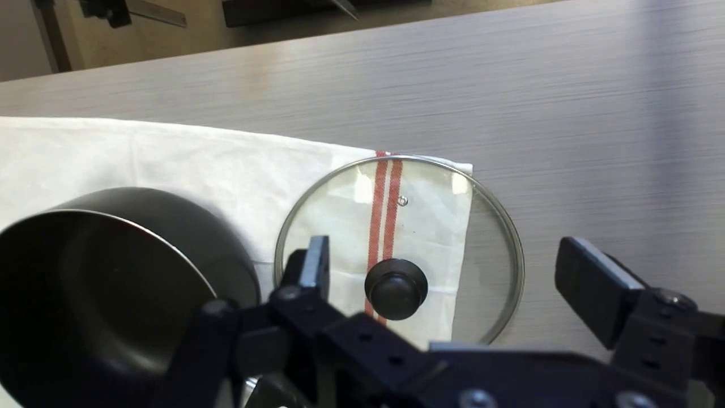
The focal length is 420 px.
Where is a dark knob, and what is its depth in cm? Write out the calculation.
Position in the image: (396, 282)
Edge pixels: (371, 269), (419, 306)
Apparent size = √((419 - 371)² + (306 - 269)²) = 61 px
Actual size ≈ 5.4 cm
Depth = focal length · actual size / apparent size = 420 · 5.4 / 61 = 37.2 cm
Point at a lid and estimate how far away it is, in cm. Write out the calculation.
Position in the image: (426, 255)
Edge pixels: (301, 197), (521, 293)
Apparent size = √((521 - 301)² + (293 - 197)²) = 240 px
Actual size ≈ 23.7 cm
Depth = focal length · actual size / apparent size = 420 · 23.7 / 240 = 41.5 cm
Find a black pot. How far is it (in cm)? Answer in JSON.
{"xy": [114, 261], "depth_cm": 46.0}
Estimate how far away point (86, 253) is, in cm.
45.6
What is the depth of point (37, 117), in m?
0.42
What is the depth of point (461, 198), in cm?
39.5
